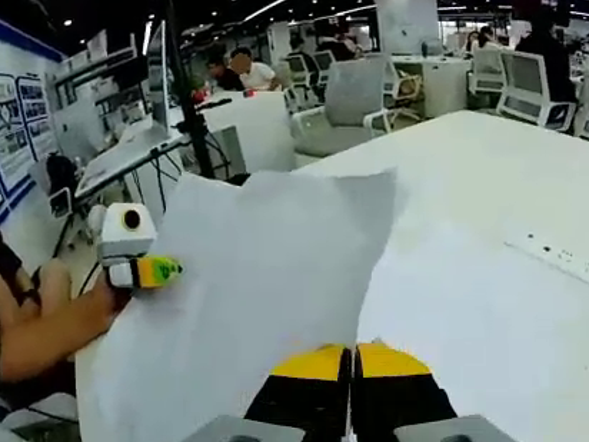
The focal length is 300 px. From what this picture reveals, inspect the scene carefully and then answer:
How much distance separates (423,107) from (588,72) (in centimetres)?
237.9

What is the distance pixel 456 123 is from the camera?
29.91 inches

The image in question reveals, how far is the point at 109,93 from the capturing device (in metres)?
3.621

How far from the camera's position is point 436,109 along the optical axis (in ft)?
10.562

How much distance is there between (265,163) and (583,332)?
2155 millimetres

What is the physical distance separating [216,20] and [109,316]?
254.82 inches

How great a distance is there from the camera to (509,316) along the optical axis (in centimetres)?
23.6

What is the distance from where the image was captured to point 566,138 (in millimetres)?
557

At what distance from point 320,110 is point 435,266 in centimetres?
195.6

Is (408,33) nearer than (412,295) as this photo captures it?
No

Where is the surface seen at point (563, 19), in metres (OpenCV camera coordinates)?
(2.219, -1.778, 1.335)

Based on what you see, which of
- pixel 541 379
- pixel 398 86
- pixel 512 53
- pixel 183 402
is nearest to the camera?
pixel 541 379

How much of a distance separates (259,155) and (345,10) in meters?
4.951

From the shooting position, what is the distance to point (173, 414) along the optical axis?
0.236 meters

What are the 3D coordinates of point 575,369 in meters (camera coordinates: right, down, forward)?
(0.243, 0.143, 0.156)

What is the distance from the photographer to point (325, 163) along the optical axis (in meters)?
0.668

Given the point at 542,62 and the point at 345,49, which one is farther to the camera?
the point at 345,49

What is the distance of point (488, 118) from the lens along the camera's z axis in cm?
77.4

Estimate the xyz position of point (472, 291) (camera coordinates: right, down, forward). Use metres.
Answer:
(0.191, 0.080, 0.281)

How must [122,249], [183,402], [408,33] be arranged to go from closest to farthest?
[183,402] < [122,249] < [408,33]

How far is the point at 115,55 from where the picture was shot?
3.536 m

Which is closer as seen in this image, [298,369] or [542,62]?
[298,369]

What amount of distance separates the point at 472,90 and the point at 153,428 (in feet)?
12.502
